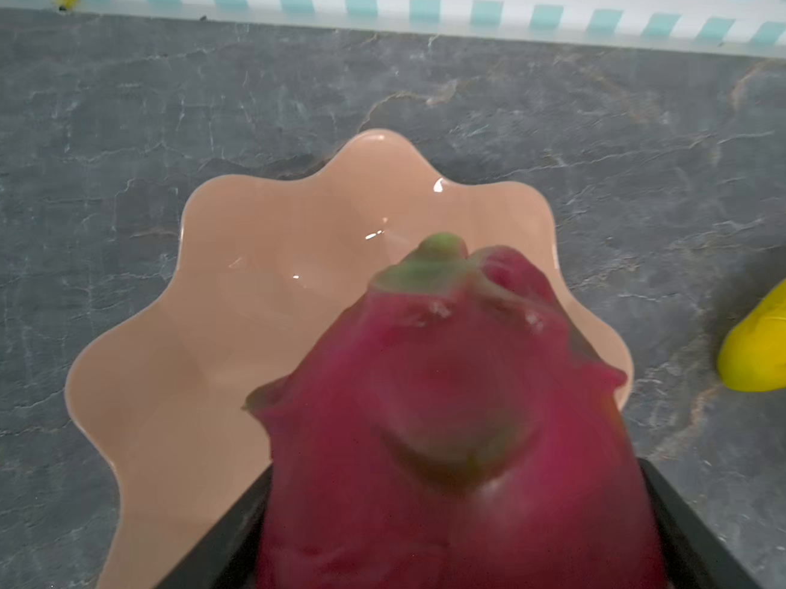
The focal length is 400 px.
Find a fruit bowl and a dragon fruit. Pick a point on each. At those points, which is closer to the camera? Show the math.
Fruit bowl: pixel (284, 246), depth ≈ 24.2 cm
Dragon fruit: pixel (429, 527), depth ≈ 5.6 cm
Compare the depths: 5.6 < 24.2
Closer to the camera: dragon fruit
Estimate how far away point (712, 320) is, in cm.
28.9
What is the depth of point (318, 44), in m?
0.344
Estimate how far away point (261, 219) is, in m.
0.229
